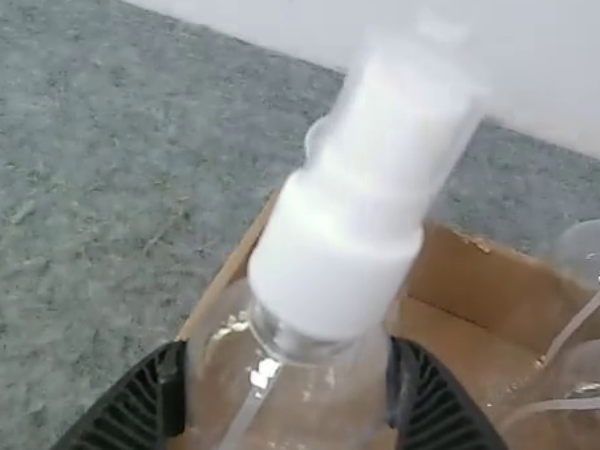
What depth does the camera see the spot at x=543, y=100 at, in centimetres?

40.2 cm

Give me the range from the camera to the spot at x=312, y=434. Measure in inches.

5.0 in

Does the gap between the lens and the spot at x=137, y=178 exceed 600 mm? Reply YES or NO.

NO

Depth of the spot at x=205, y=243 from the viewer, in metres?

0.291 m

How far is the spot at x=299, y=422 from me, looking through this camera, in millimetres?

126 mm

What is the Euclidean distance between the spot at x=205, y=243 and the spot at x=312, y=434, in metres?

0.175 m

